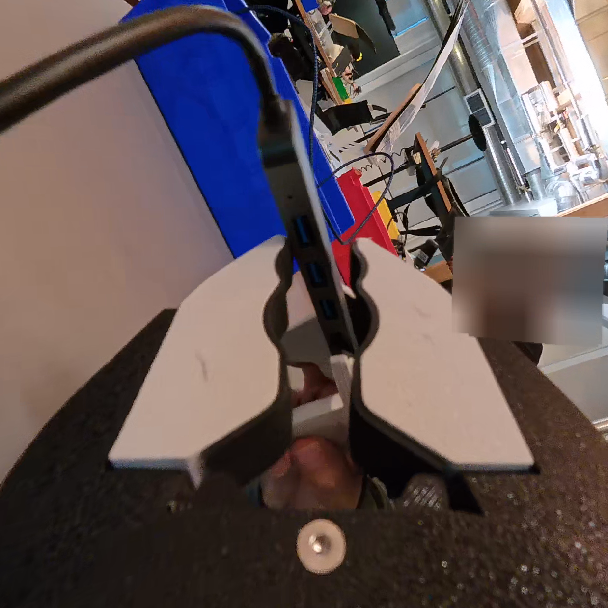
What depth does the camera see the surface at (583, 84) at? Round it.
302 cm
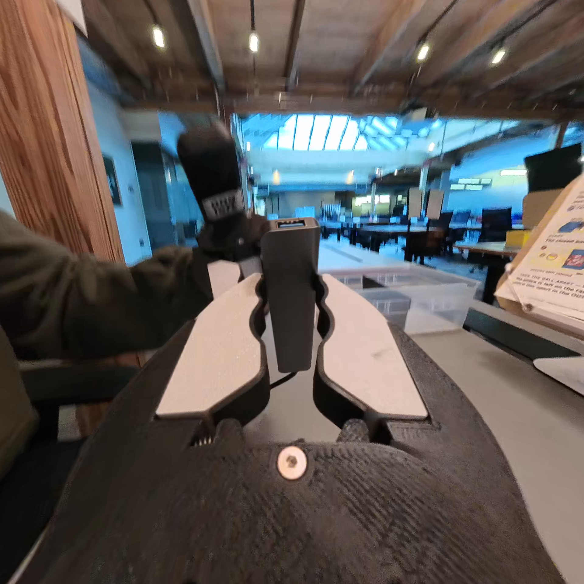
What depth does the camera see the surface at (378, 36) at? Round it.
347 cm
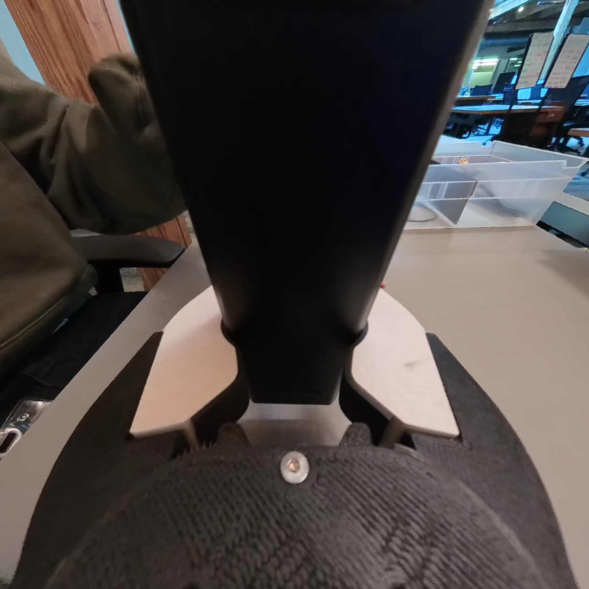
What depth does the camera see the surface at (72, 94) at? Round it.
64 cm
